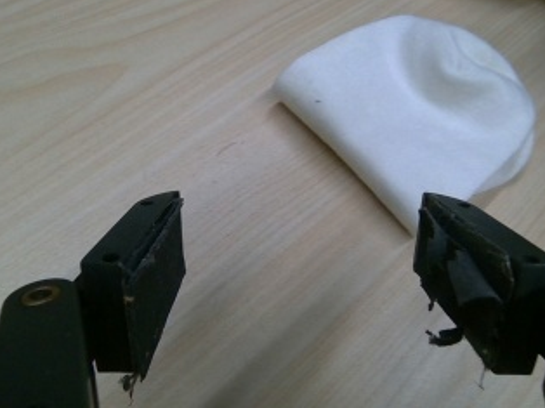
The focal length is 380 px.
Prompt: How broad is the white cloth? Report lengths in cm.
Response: 8.6 cm

